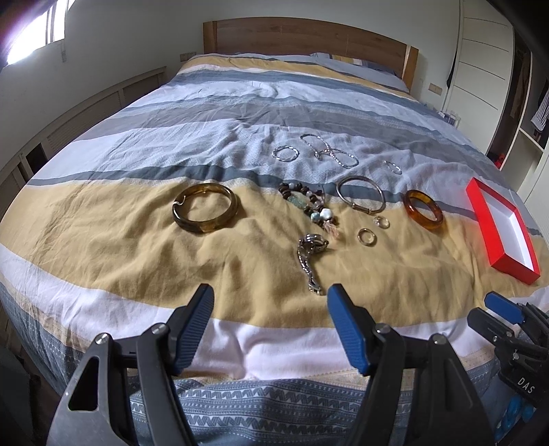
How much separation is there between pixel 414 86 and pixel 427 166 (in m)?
1.84

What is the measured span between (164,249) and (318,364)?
0.17 m

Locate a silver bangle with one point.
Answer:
(360, 194)

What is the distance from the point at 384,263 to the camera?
18.2 cm

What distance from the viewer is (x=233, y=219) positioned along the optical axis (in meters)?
0.22

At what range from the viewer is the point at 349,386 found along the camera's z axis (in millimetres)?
106

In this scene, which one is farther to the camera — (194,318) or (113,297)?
(113,297)

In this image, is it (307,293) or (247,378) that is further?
(307,293)

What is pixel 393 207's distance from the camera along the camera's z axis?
0.25 meters

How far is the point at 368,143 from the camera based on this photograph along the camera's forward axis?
37.5 centimetres

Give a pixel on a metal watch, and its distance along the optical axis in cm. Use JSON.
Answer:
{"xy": [303, 259], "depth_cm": 19.4}

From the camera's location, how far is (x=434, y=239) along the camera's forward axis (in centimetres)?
22.3

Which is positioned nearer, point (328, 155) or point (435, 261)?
point (435, 261)

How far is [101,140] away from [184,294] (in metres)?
0.50

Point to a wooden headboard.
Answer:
(309, 38)

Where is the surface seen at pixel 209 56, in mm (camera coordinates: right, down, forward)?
(-436, -1229, 1050)

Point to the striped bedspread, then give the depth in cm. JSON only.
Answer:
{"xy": [103, 254], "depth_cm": 18.0}

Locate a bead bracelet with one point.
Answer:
(305,202)

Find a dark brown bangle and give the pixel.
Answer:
(205, 213)

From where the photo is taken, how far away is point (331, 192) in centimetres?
26.5

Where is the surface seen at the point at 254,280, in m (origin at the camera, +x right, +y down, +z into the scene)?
(-0.015, 0.041, 0.173)

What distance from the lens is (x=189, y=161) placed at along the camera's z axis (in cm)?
28.4

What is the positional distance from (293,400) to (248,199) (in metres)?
0.20
